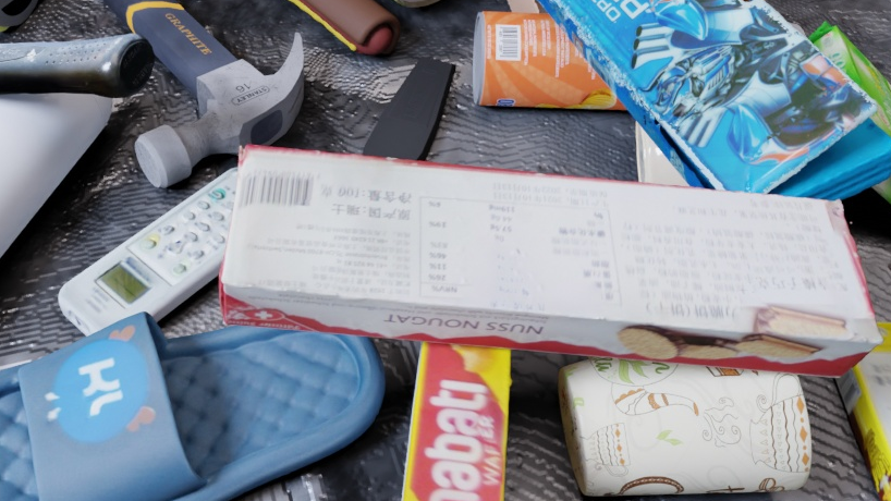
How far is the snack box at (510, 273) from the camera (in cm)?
43.6
